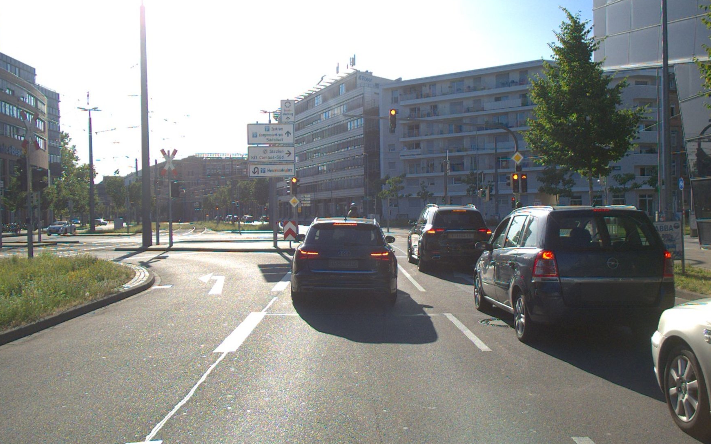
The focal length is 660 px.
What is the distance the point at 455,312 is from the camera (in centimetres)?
1028

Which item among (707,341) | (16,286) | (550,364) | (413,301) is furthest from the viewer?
(16,286)

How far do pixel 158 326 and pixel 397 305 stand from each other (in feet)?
12.7

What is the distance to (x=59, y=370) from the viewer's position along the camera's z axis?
6729 millimetres

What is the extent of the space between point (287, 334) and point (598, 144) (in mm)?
14803

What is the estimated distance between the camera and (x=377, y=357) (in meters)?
7.06

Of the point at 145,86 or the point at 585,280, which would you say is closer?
the point at 585,280

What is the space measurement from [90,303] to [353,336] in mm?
5514

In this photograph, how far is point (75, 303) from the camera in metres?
11.2

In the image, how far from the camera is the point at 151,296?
43.2ft

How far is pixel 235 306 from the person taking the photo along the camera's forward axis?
1108 centimetres

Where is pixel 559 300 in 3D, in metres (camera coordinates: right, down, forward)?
(2.30, 0.84, 7.41)

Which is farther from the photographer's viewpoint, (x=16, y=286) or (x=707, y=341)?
(x=16, y=286)

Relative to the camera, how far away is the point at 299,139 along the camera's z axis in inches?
1099

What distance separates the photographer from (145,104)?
32923mm

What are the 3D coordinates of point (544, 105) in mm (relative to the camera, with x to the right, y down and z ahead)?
(5845, -3426, 20312)

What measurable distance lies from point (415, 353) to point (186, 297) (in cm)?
664

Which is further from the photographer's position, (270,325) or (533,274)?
(270,325)

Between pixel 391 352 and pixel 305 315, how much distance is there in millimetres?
3009

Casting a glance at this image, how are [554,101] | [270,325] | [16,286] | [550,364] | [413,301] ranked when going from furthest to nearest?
1. [554,101]
2. [16,286]
3. [413,301]
4. [270,325]
5. [550,364]

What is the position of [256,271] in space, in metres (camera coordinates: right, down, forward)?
(-2.66, 1.26, 17.71)

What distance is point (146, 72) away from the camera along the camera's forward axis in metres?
33.0

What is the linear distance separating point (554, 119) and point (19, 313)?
15.7 metres
